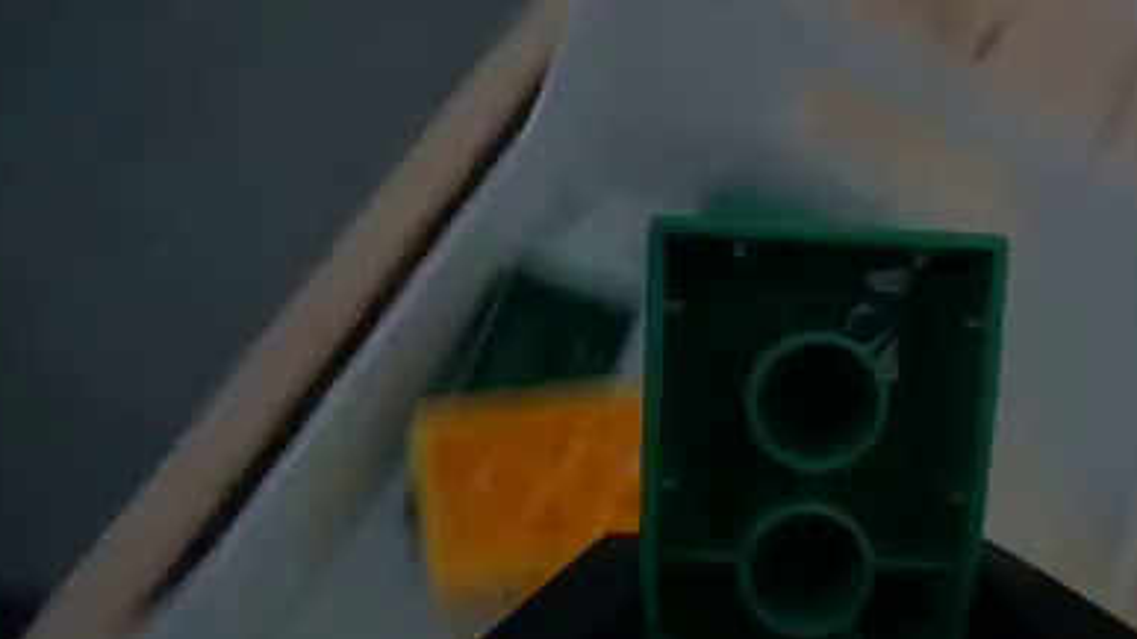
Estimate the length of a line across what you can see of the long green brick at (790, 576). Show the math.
True size ≈ 3.2 cm
Opposite edges: (639, 569), (974, 585)
Size in pixels = sqrt((974 - 639)^2 + (585 - 569)^2) = 335 px
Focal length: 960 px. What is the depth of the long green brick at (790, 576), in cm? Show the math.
Depth = focal length * true size / size in pixels = 960 * 3.2 / 335 = 9.2 cm
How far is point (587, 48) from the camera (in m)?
0.20
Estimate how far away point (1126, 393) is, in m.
0.27
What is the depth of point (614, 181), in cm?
22.1
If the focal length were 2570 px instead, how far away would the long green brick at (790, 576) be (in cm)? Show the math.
Depth = focal length * true size / size in pixels = 2570 * 3.2 / 335 = 24.5 cm
